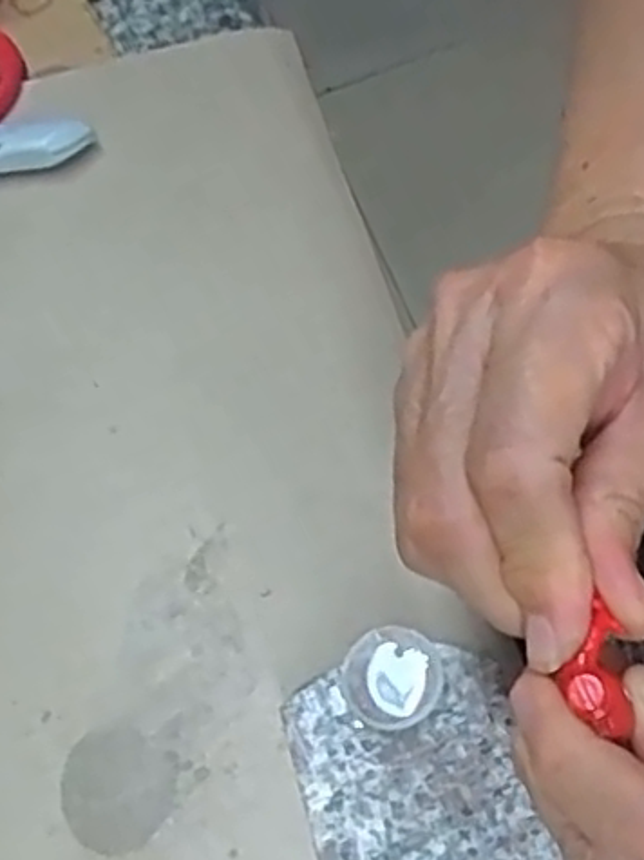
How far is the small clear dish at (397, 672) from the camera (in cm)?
28.2
